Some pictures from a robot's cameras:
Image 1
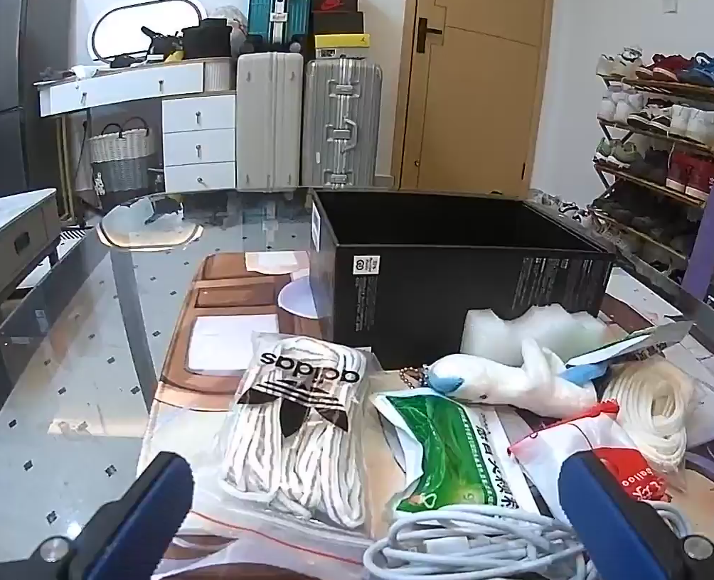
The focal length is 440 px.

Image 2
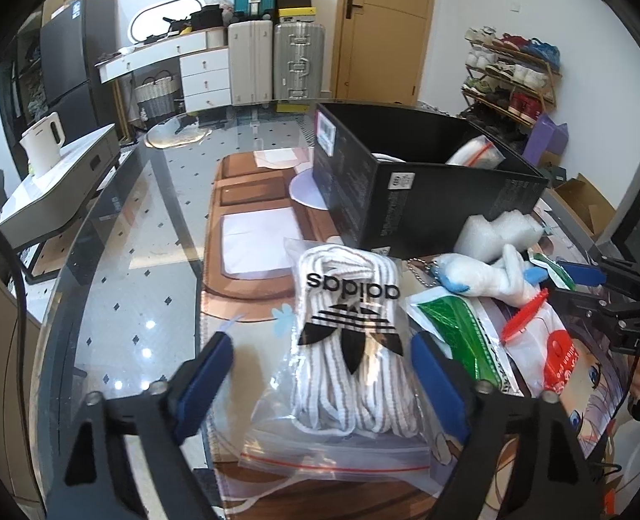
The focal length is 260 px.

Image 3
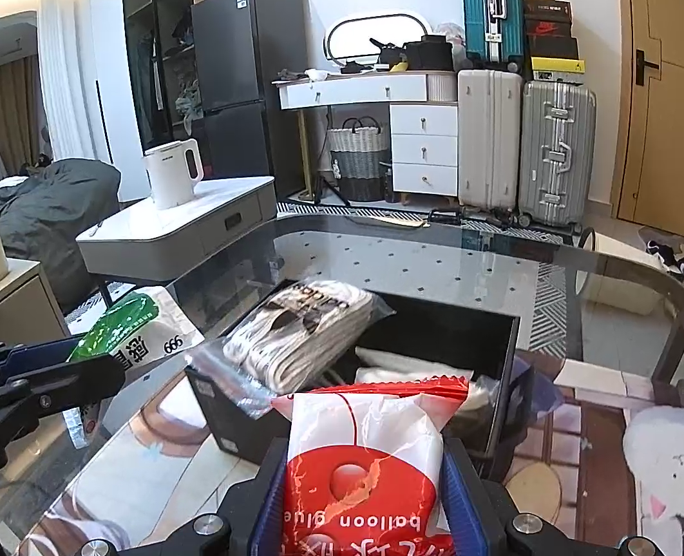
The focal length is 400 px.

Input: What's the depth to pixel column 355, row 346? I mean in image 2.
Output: 10.2 centimeters.
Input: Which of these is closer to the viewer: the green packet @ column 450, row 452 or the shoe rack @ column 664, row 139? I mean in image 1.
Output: The green packet.
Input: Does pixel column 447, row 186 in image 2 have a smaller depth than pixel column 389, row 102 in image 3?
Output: Yes.
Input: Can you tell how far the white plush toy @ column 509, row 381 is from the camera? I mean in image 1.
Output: 20.1 centimeters.
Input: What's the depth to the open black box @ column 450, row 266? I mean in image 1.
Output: 22.1 centimeters.
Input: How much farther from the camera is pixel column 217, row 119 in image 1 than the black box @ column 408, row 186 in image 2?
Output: 168.6 centimeters.
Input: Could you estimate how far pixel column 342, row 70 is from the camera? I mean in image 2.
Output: 187.3 centimeters.
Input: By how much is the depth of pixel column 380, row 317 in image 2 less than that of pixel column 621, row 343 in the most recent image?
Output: 20.6 centimeters.
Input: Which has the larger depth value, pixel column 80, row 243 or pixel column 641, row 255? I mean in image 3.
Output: Pixel column 80, row 243.
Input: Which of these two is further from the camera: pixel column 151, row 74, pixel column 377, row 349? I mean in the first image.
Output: Pixel column 151, row 74.
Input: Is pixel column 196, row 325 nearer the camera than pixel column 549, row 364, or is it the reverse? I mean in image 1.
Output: Pixel column 549, row 364.
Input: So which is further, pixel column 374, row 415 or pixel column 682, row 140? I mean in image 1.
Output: Pixel column 682, row 140.
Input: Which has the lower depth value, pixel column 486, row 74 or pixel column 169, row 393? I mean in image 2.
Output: Pixel column 169, row 393.
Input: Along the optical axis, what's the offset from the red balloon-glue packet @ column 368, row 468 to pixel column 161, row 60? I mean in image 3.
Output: 226.0 centimeters.
